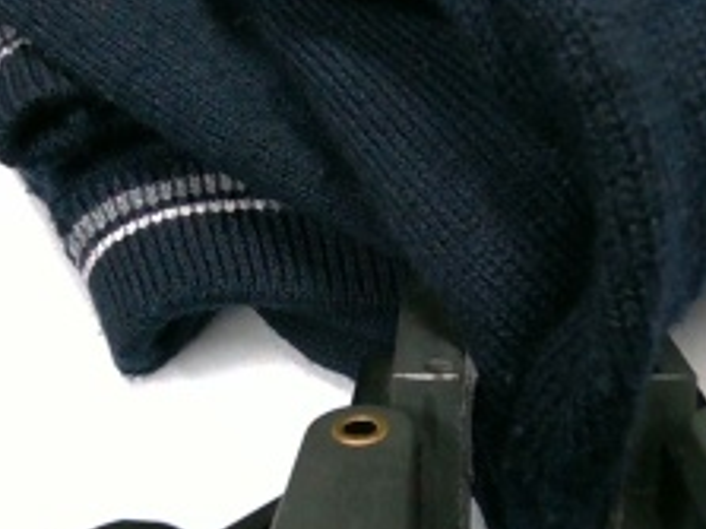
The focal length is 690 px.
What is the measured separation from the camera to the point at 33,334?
0.582 ft

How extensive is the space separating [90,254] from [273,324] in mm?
39

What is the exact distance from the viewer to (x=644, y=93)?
0.218 ft

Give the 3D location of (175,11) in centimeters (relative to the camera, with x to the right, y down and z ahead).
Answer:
(-3.0, -4.4, 12.5)

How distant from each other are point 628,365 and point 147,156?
4.00 inches

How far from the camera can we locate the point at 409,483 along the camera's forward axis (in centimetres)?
6.6

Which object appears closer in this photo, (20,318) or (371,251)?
(371,251)

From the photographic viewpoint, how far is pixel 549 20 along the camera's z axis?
0.223 feet

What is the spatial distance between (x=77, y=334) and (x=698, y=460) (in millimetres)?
148

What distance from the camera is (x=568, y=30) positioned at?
0.219ft

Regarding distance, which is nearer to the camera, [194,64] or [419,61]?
[419,61]

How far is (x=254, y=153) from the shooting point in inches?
4.29

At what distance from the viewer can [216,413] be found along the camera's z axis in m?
0.159

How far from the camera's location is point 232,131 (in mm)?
110

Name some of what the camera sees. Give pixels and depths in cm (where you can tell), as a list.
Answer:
- striped grey band (159, 213)
- garment (546, 289): 8.0 cm

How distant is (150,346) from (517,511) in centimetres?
10.1

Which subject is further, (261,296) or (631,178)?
(261,296)

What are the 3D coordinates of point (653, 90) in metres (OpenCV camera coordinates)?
(0.031, -0.018, 0.067)
